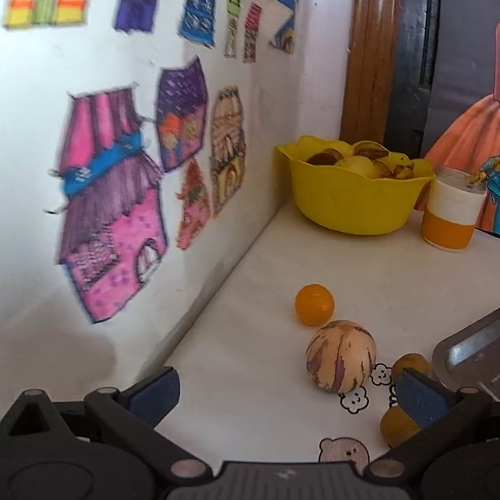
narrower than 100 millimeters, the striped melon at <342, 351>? yes
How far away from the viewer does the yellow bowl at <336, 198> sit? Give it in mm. 387 millimeters
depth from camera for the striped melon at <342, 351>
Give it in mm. 208 millimeters
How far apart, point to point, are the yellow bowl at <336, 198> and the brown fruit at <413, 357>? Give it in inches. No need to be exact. 9 inches
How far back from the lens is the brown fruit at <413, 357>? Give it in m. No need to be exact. 0.23 meters
